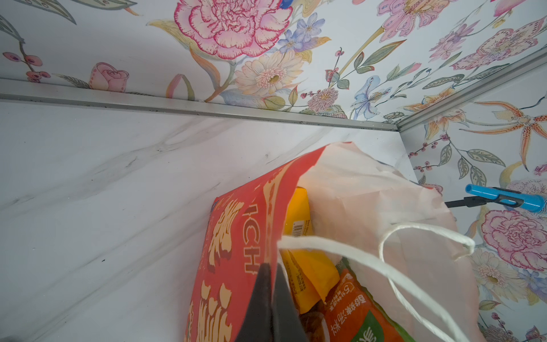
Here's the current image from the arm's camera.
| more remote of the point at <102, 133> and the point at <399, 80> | point at <399, 80> |
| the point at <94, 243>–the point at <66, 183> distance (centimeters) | 8.2 |
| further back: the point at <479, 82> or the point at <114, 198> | point at <479, 82> |
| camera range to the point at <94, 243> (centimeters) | 24.6 |
